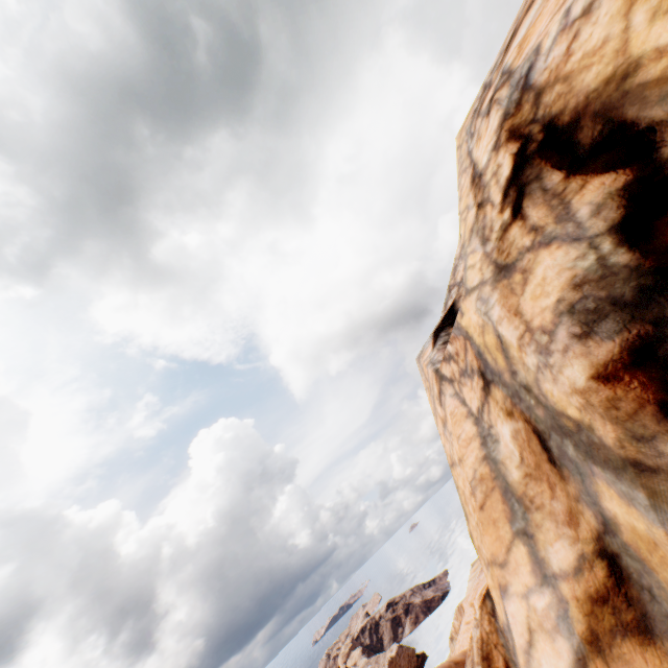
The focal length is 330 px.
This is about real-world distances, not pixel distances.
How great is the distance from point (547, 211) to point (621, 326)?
4.38ft

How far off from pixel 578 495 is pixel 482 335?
1.76 metres

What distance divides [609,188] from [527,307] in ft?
3.68

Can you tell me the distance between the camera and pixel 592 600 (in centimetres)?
262

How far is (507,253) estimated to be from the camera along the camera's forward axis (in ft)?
11.5

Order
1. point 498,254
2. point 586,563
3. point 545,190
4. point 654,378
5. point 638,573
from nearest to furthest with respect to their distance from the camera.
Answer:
point 654,378, point 638,573, point 586,563, point 545,190, point 498,254

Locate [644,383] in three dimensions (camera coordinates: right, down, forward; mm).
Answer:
(2014, 322, 2166)

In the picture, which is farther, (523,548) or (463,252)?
(463,252)

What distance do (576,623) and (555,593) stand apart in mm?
231

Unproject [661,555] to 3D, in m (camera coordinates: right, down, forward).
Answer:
(2.08, 1.41, 2.12)

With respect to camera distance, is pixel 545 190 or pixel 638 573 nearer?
pixel 638 573

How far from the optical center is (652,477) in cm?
211

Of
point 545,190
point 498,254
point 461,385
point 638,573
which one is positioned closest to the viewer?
point 638,573

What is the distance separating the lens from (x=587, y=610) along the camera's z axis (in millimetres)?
2639

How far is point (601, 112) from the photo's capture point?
2908mm

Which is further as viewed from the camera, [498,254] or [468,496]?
[468,496]

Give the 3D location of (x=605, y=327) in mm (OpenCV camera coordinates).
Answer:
(1989, -50, 2443)

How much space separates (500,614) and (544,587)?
172 cm

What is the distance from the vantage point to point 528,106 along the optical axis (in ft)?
12.1

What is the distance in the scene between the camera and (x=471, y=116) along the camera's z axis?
18.4 ft

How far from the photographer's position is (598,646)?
8.21 ft

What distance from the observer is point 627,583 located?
243 centimetres

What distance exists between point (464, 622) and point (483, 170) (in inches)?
639
